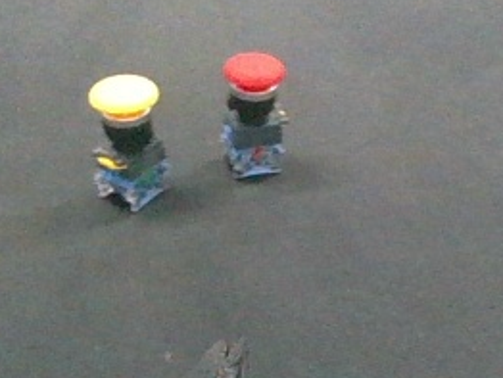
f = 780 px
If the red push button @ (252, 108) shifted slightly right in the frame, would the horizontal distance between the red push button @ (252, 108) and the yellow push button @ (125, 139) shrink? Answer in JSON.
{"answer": "no"}
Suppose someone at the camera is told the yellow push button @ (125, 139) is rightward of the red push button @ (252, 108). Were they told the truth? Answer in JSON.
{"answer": "no"}
